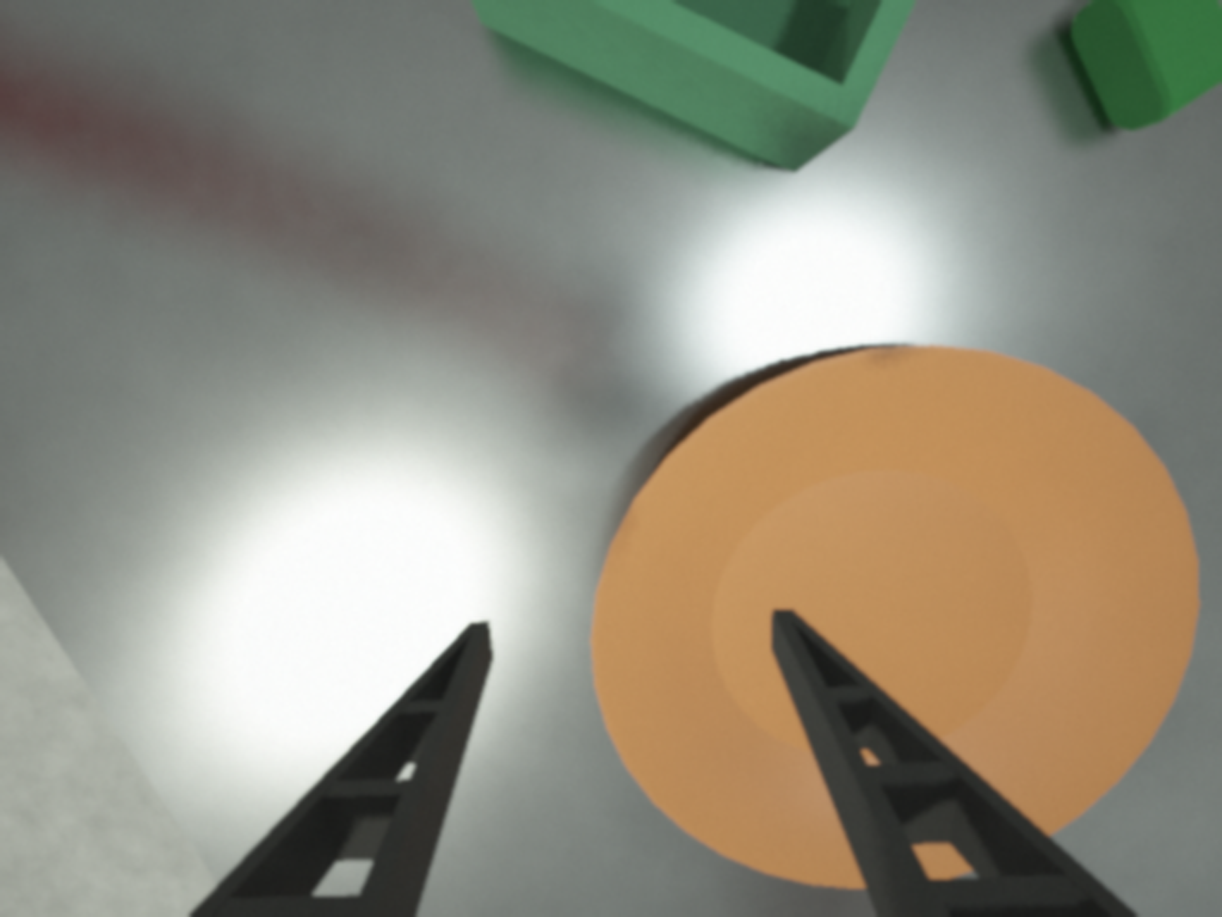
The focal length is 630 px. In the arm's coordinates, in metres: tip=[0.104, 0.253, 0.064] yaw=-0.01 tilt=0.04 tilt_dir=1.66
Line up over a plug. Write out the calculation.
Plug: pixel (1149, 56)
Going straight down, the gripper lands at: (626, 486)
Error right in the image ≈ 0.152 m
Error up in the image ≈ 0.126 m
Image right, in the arm's axes = (cos(yaw), sin(yaw)) = (cos(-0.01), sin(-0.01)) = (1.000, -0.010)
Image up, in the arm's axes = (-sin(yaw), cos(yaw)) = (0.010, 1.000)
Move = error right × image right + error up × image up = 0.152 × (1.000, -0.010) + 0.126 × (0.010, 1.000) = (0.153, 0.124) m
New position = tip + move = (0.104, 0.253) + (0.153, 0.124) = (0.257, 0.377) m
Length of the move = √(0.153² + 0.124²) = 0.197 m
Already lined up (within 0.02 m)? 0.197 ≥ 0.02, so no
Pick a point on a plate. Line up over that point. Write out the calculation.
Plate: pixel (917, 571)
Going straight down, the gripper lands at: (626, 486)
Error right in the image ≈ 0.106 m
Error up in the image ≈ -0.037 m
Image right, in the arm's axes = (cos(yaw), sin(yaw)) = (cos(-0.01), sin(-0.01)) = (1.000, -0.010)
Image up, in the arm's axes = (-sin(yaw), cos(yaw)) = (0.010, 1.000)
Move = error right × image right + error up × image up = 0.106 × (1.000, -0.010) + (-0.037) × (0.010, 1.000) = (0.106, -0.038) m
New position = tip + move = (0.104, 0.253) + (0.106, -0.038) = (0.210, 0.215) m
Length of the move = √(0.106² + (-0.038)²) = 0.113 m
Already lined up (within 0.02 m)? 0.113 ≥ 0.02, so no
